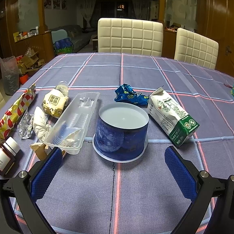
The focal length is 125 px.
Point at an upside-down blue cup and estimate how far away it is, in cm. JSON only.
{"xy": [121, 133], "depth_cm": 14.2}
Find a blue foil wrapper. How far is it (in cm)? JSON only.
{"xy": [129, 96], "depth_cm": 25.9}
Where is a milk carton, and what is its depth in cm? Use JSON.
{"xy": [172, 116], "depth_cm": 18.8}
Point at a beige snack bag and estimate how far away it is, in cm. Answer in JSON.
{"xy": [55, 103], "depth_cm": 23.2}
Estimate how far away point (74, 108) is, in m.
0.255
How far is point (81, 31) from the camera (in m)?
4.353
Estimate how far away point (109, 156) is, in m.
0.161
